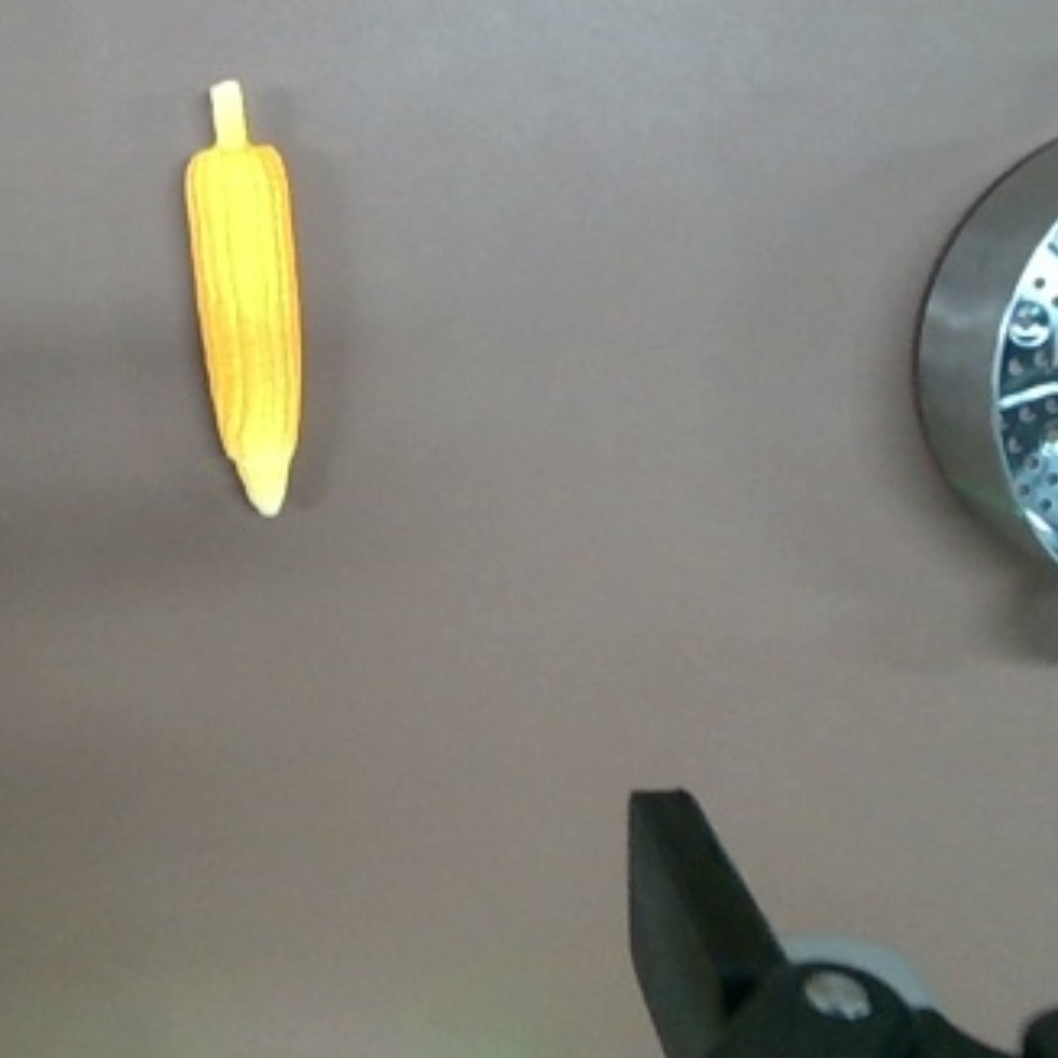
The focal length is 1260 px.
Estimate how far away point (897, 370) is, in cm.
62.4
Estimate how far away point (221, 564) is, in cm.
64.7
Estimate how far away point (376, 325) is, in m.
0.625
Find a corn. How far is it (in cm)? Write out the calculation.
Pixel: (244, 237)
Endpoints: (225, 82), (271, 516)
Size in the image = √((271 - 225)² + (516 - 82)²) = 436 px
Actual size ≈ 21.0 cm
Distance from the camera = focal length × actual size / size in the image = 1260 × 21.0 / 436 = 60.7 cm
